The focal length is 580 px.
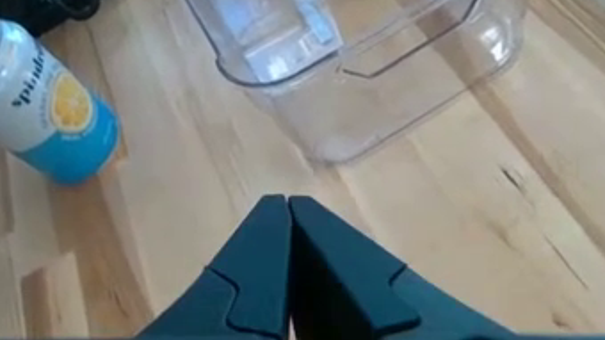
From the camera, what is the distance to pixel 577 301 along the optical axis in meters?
0.280

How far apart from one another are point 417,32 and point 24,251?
0.298 m

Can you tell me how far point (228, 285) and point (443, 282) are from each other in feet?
0.809

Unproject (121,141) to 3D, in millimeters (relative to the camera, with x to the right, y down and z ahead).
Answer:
(-130, -20, 405)

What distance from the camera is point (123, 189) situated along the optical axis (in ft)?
1.264

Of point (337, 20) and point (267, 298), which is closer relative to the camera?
point (267, 298)

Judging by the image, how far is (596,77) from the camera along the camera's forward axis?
32.2 centimetres

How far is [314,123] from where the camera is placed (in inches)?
12.25

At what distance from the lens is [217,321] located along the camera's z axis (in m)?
0.062

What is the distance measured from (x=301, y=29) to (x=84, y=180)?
0.614 feet

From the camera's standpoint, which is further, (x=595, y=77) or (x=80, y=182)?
(x=80, y=182)

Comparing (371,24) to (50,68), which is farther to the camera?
(371,24)

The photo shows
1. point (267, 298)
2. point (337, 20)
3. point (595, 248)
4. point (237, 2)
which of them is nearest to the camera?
point (267, 298)

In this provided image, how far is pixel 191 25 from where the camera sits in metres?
0.435

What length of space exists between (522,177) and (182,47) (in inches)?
9.97

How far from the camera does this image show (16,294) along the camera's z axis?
1.229 ft

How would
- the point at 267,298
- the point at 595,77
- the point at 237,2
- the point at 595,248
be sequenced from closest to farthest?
the point at 267,298, the point at 595,248, the point at 595,77, the point at 237,2

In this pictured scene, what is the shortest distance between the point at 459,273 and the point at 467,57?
0.369 feet

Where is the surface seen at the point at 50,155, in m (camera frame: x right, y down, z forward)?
(-0.163, -0.009, 0.359)

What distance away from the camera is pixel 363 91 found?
29.2 centimetres

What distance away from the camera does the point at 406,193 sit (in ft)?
1.069

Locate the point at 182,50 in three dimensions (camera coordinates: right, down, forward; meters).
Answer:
(-0.091, -0.091, 0.427)

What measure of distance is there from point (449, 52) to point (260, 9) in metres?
0.169
